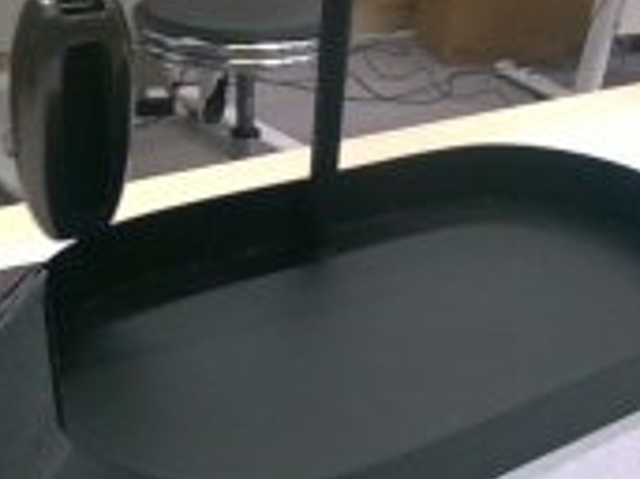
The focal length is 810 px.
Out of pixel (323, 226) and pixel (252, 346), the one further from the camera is pixel (323, 226).
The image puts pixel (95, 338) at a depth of 300 mm.
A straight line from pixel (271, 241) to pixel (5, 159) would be 1617 mm long.
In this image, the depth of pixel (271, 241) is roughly 358 mm.
